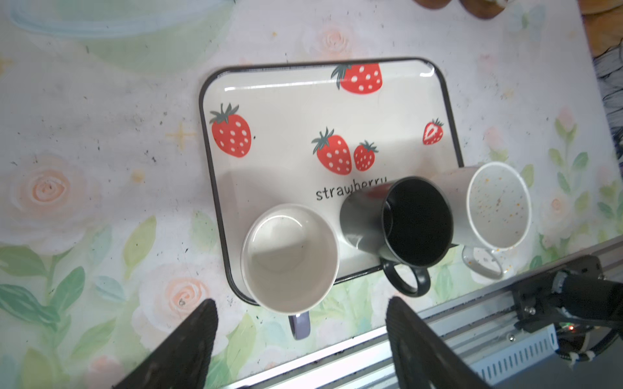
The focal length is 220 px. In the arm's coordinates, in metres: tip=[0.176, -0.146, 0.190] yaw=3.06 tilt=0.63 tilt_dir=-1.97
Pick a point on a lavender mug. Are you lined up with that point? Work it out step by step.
Lavender mug: at (289, 259)
Going straight down, the gripper lands at: (269, 253)
Gap right in the image ≈ 0.025 m
Gap up in the image ≈ -0.009 m
Image right, in the arm's axes = (cos(yaw), sin(yaw)) = (cos(3.06), sin(3.06)) = (-0.997, 0.082)
Image up, in the arm's axes = (-sin(yaw), cos(yaw)) = (-0.082, -0.997)
Move = gap right × image right + gap up × image up = 0.025 × (-0.997, 0.082) + (-0.009) × (-0.082, -0.997) = (-0.024, 0.011) m
Target = tip + move = (0.176, -0.146) + (-0.024, 0.011) = (0.152, -0.135) m
Distance to move = √((-0.024)² + 0.011²) = 0.026 m
Lined up (within 0.02 m)? 0.026 ≥ 0.02, so no
